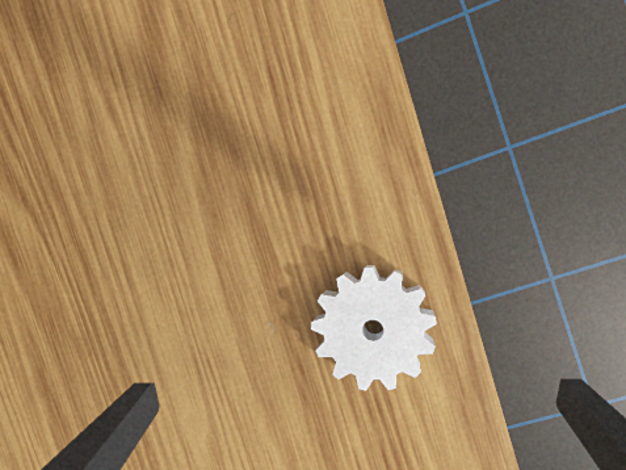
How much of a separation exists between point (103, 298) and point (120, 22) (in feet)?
0.39

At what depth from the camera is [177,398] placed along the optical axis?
7.21 inches

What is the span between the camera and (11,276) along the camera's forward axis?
201 millimetres

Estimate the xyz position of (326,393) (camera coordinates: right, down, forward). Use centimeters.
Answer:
(0.6, 6.8, 16.7)

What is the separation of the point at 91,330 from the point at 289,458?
0.11 metres

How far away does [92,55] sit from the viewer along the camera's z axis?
188 mm

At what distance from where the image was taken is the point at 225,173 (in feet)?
0.57

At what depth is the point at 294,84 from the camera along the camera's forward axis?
0.17 meters

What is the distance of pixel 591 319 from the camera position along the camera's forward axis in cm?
14.4

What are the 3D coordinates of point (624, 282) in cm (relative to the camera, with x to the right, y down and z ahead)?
(12.1, 1.8, 14.1)

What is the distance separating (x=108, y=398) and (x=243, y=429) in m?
0.07

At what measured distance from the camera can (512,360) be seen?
151 millimetres

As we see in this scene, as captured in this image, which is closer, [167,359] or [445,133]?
[445,133]

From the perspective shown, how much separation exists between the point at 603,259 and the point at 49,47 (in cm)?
24.9

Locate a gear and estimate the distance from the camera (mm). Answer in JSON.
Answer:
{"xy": [365, 344], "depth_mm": 152}

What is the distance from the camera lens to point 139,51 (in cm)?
18.2
